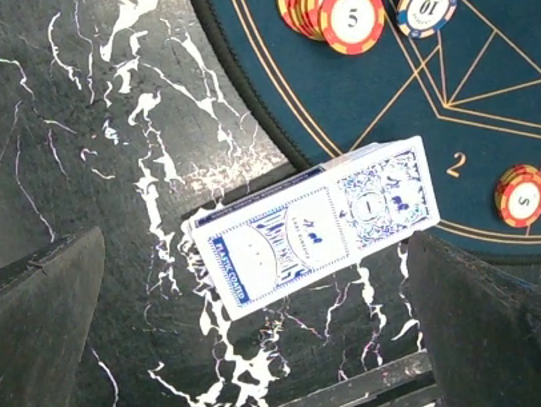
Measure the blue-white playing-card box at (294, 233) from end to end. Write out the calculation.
Actual size ≈ 14.8 cm
Endpoints: (209, 272), (428, 174)
Apparent size = √((428 - 209)² + (272 - 174)²) = 240 px
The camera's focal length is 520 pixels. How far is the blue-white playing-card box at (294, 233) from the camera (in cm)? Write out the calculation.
Distance from the camera = focal length × actual size / apparent size = 520 × 14.8 / 240 = 32.1 cm
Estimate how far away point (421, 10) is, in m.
0.311
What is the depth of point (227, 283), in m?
0.314
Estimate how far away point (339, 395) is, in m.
0.383
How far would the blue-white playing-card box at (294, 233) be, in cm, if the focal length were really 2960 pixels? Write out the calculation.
Distance from the camera = focal length × actual size / apparent size = 2960 × 14.8 / 240 = 182.5 cm
